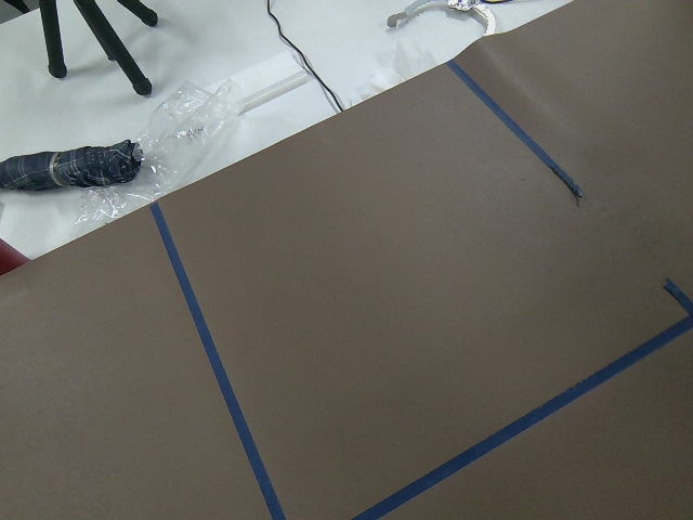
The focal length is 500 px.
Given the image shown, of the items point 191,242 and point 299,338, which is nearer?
point 299,338

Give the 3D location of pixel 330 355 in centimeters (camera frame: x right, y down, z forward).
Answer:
(-1.5, 8.7, 47.1)

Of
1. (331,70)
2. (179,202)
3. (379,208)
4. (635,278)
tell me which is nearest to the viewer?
(635,278)

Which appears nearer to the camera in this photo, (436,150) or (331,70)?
(436,150)

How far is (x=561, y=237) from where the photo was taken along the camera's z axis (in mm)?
499

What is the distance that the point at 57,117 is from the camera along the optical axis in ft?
2.70

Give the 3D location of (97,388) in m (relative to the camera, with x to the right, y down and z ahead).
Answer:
(-0.239, 0.120, 0.482)

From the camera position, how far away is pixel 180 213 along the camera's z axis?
56.9 centimetres

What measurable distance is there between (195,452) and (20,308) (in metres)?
0.26

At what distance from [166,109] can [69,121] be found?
19.6 cm

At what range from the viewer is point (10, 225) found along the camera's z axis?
2.363ft

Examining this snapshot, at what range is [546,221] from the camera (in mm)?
510

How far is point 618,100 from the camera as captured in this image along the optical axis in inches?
22.53

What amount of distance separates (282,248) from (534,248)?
25.6cm

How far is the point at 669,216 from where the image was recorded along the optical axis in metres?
0.50

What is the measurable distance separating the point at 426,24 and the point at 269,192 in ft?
1.51

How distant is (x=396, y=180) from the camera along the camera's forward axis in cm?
55.6

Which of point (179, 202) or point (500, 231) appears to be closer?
point (500, 231)

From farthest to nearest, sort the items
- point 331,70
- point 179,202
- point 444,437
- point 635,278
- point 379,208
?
point 331,70 > point 179,202 > point 379,208 > point 635,278 > point 444,437

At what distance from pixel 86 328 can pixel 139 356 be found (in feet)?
0.23

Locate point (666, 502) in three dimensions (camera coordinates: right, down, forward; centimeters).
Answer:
(24.5, 18.4, 38.4)

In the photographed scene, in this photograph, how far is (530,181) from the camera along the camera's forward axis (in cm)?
53.5

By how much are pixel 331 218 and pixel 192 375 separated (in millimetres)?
212
